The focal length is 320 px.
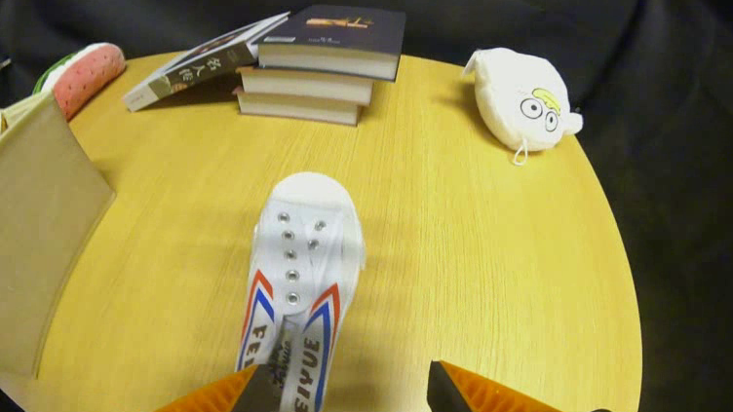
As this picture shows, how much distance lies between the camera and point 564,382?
20.5 centimetres

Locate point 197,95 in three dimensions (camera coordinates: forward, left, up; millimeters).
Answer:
(459, 279, 224)

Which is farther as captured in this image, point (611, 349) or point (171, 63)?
point (171, 63)

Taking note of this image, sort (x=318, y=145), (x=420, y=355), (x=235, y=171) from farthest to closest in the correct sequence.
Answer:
(x=318, y=145), (x=235, y=171), (x=420, y=355)

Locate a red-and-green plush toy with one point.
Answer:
[82,76]

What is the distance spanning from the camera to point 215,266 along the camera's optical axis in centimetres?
25.9

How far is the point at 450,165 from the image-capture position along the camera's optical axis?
37.7 centimetres

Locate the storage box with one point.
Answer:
[2, 251]

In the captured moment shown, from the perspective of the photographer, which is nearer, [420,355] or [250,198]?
[420,355]

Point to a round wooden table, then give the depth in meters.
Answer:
[480,271], 0.280 meters

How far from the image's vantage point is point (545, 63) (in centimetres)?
38.2

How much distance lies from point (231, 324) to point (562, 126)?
1.627 ft

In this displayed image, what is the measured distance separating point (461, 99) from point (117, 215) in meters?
0.535

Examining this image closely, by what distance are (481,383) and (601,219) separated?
0.370 metres

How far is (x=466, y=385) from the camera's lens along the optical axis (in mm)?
107

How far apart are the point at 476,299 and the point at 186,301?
254 millimetres

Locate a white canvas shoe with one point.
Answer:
(302, 271)

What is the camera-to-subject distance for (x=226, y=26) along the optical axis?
2.115 ft

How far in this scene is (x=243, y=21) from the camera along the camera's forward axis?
2.105ft

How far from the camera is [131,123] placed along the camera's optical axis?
1.342ft

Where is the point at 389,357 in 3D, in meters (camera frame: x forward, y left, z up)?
(0.219, -0.019, -0.132)
